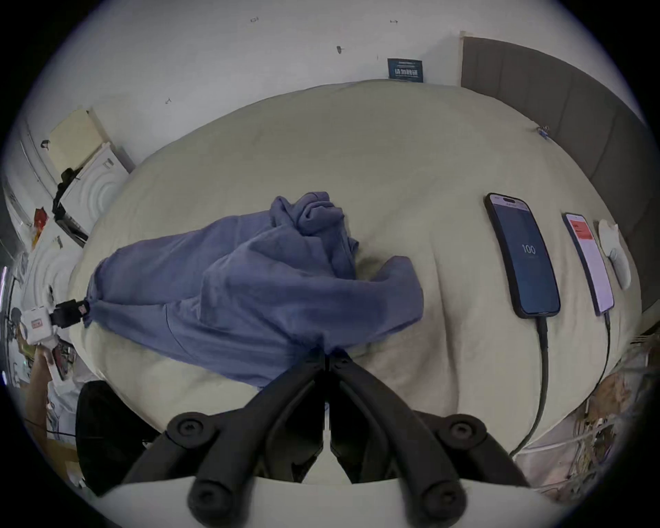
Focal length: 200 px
Depth comparison of the spot at pixel <464, 121> and the spot at pixel <463, 384>: the farther is the spot at pixel <464, 121>.
Measured from the camera, the spot at pixel <442, 143> is two hundred thirty-three millimetres away.
The z-distance from the camera to the spot at pixel <354, 399> is sixty-two millimetres.
The spot at pixel <442, 143> and the spot at pixel <228, 147> are four hundred thirty-five millimetres apart.
When the spot at pixel <441, 109> and the spot at pixel <389, 216> are compared by camera distance, the farther is the spot at pixel <441, 109>.
The spot at pixel <228, 147> sits three hundred fifty-eight millimetres from the camera.
The 3D distance between the spot at pixel <389, 216> and the spot at pixel <354, 399> comes to one hundred sixty-three millimetres.
The Euclidean distance from the spot at pixel <464, 121> to the spot at pixel <463, 384> measures four hundred fifty-three millimetres.
